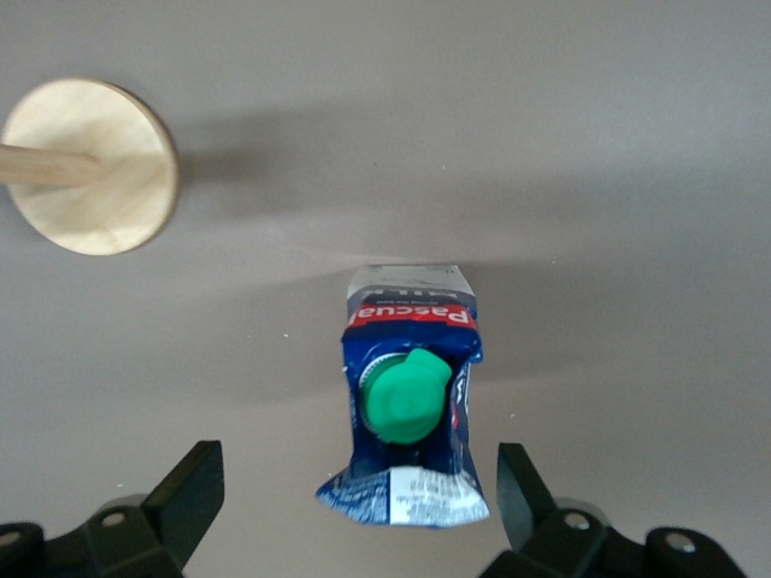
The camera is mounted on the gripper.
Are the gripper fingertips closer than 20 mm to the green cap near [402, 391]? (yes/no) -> No.
